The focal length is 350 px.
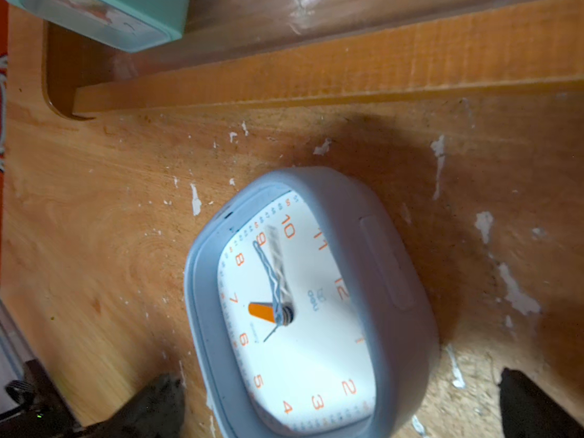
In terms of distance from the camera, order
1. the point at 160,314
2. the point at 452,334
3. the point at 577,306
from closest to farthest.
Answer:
the point at 577,306 < the point at 452,334 < the point at 160,314

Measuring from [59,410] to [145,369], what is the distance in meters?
0.195

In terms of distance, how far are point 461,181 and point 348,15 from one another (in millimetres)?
76

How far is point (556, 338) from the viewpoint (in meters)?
0.098

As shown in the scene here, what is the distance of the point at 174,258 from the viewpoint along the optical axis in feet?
0.811

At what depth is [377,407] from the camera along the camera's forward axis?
99mm

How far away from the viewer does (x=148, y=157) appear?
0.266m

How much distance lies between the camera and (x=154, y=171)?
0.261 m

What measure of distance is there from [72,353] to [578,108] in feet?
1.441

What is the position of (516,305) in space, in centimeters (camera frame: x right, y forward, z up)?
(7.1, 10.5, -2.5)

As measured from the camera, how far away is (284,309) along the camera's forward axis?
0.140 metres

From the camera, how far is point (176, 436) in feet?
0.342

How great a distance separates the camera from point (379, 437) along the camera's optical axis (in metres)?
0.101

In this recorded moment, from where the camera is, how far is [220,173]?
20.8 centimetres

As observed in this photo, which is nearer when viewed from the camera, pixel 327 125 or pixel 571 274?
pixel 571 274

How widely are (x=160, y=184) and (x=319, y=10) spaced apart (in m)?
0.162

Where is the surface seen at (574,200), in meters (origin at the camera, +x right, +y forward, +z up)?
(0.082, 0.092, 0.005)

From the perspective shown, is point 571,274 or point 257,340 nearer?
point 571,274

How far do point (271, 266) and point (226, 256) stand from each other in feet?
0.099

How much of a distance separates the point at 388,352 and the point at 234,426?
0.084 m

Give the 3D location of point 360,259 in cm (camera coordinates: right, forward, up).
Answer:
(2.1, 10.6, -1.1)

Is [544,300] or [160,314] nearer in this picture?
[544,300]

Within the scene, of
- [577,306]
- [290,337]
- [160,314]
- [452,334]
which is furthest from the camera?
[160,314]
